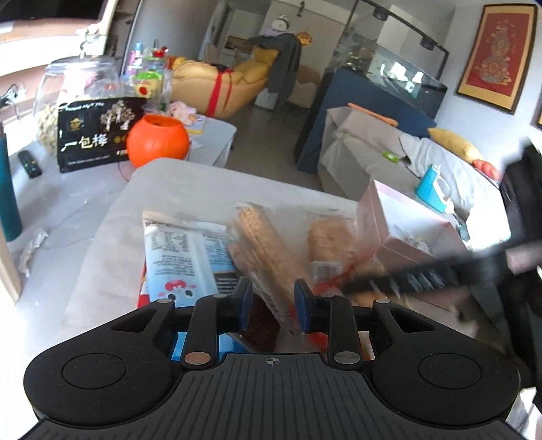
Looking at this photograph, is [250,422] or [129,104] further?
[129,104]

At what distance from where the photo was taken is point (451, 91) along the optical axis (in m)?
1.552

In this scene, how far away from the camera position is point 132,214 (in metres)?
0.261

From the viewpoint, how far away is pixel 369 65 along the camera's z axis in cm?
164.4

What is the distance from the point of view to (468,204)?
1.077 m

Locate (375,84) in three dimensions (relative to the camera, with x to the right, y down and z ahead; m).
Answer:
(0.793, -1.047, 1.605)

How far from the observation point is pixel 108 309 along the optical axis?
16.4 cm

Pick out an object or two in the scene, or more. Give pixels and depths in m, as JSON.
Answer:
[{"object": "open pink box", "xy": [406, 233], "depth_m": 0.440}, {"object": "grey tabletop", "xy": [190, 190], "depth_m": 0.339}, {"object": "flat blue-and-white snack bag", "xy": [190, 257], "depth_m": 0.206}, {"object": "orange pumpkin-shaped pot", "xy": [157, 140], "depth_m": 0.485}]

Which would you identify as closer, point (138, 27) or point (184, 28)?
point (138, 27)

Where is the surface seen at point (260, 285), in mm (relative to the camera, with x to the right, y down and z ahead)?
(-9, 54, 211)

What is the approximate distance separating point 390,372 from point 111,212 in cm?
30.4

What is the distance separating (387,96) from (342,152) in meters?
0.718

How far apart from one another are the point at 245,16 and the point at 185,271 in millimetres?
6119

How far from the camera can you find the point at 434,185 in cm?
94.8

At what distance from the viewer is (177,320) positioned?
0.288ft

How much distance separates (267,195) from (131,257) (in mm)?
234

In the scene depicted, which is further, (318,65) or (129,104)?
(318,65)

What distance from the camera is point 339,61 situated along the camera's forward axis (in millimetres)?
1635
